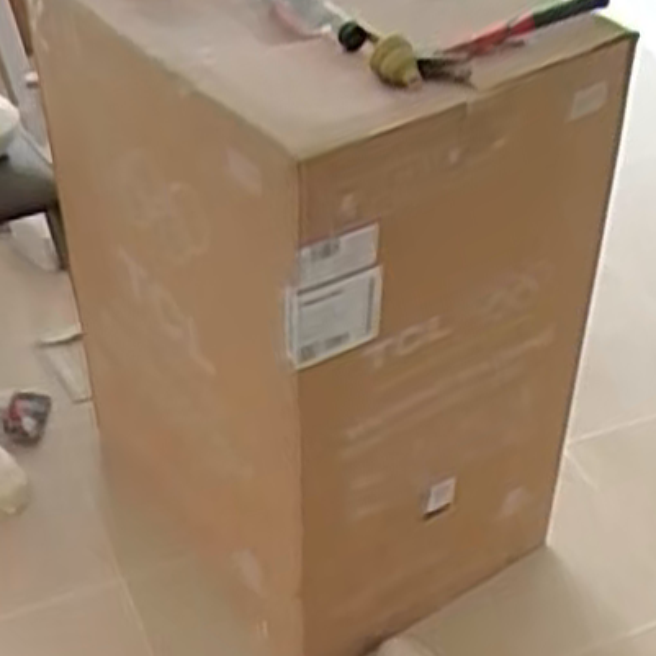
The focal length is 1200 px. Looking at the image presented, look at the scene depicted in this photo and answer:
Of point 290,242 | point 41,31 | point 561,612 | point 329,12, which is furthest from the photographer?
point 561,612

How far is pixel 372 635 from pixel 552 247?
2.174 ft

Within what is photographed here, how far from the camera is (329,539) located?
5.394 ft

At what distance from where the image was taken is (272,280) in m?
1.364

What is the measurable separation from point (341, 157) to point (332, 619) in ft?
2.558

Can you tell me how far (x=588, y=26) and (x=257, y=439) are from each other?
0.679 meters

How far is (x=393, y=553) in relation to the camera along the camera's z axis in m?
1.756

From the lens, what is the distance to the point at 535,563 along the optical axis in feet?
6.427

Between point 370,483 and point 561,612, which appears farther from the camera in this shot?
point 561,612

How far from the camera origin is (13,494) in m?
2.134

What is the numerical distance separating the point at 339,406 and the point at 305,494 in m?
0.149

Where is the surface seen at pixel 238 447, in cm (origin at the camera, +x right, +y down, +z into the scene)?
(-12.8, 17.0, 170.7)

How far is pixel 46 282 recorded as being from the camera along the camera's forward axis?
2.570 m

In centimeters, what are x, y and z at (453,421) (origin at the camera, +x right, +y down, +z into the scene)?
(17.5, 12.9, 166.3)

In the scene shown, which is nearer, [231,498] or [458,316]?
[458,316]

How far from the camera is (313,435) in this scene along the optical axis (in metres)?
1.491

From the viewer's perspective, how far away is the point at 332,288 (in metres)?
1.347

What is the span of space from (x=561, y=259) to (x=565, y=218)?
67 mm

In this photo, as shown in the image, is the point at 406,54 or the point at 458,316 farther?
the point at 458,316

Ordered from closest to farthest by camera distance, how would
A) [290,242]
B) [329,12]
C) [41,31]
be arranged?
[290,242] → [329,12] → [41,31]

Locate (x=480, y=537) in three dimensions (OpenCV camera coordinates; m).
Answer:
(0.239, 0.329, 1.872)

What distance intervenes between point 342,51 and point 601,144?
0.344 meters

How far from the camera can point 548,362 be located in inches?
67.80
